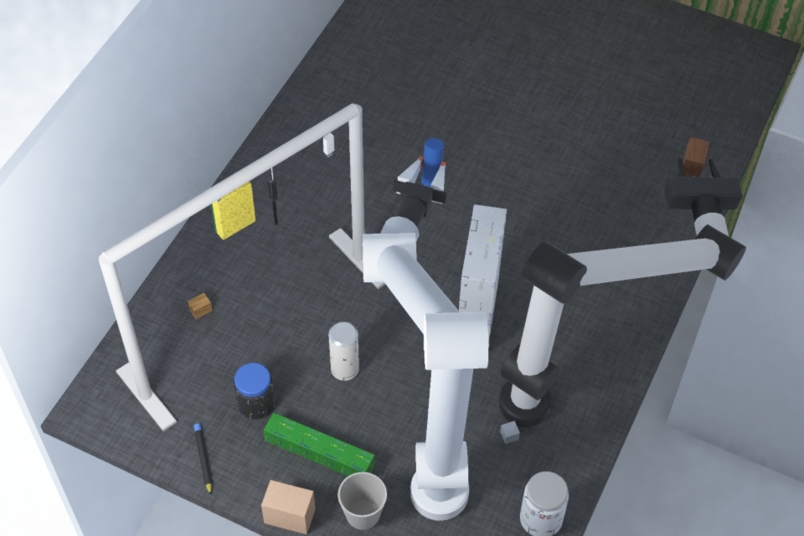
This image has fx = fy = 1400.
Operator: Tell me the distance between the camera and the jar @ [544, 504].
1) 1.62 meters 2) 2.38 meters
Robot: 2
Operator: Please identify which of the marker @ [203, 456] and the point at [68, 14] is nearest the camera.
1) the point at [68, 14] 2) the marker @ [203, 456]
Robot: 2
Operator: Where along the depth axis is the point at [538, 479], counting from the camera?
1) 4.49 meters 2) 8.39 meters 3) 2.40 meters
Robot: 3
